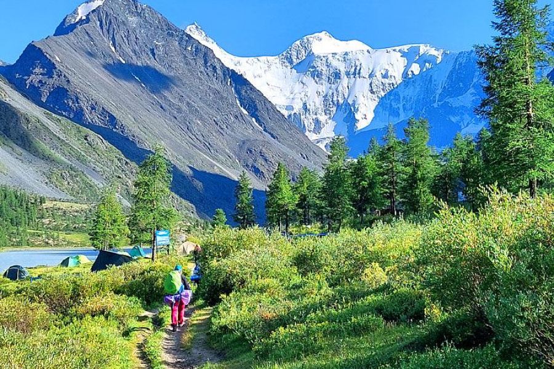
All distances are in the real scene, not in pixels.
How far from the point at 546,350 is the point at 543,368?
24 cm

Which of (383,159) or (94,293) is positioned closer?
(94,293)

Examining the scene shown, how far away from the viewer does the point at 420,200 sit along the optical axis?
159ft

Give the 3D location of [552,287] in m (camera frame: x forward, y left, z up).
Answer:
(6.05, -3.69, -1.38)

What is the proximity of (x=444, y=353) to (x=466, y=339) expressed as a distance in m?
1.52

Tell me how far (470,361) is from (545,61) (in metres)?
19.8

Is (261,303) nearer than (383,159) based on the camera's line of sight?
Yes

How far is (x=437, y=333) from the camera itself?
8727 mm

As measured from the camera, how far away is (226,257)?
82.0 ft

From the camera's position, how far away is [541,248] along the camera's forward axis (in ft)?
22.3

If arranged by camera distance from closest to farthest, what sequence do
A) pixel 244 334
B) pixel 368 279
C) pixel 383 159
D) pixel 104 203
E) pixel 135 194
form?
pixel 244 334 → pixel 368 279 → pixel 135 194 → pixel 383 159 → pixel 104 203

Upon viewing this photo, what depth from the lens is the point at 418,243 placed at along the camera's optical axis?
11648mm

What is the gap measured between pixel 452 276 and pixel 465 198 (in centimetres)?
5799

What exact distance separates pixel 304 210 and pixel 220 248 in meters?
51.6

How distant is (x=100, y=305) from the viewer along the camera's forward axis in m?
17.4

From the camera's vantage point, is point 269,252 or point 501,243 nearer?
point 501,243

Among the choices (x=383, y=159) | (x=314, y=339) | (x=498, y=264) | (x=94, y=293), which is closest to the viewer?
(x=498, y=264)

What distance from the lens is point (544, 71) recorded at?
920 inches

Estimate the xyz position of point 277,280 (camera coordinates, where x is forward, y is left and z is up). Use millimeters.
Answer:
(19922, -14, -4248)

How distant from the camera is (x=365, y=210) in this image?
6456 centimetres

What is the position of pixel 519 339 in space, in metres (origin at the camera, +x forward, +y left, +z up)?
(5.85, -3.14, -2.00)

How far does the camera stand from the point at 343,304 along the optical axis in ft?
45.9

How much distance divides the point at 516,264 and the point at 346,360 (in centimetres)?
379
